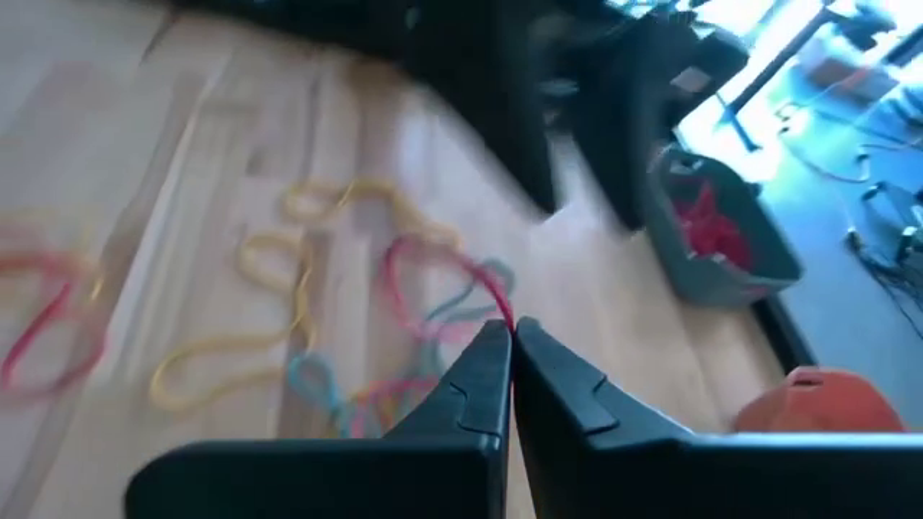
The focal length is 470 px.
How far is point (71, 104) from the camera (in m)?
0.30
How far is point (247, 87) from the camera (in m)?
0.37
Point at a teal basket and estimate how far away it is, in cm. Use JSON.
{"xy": [710, 281], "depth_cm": 38.3}
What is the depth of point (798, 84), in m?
3.69
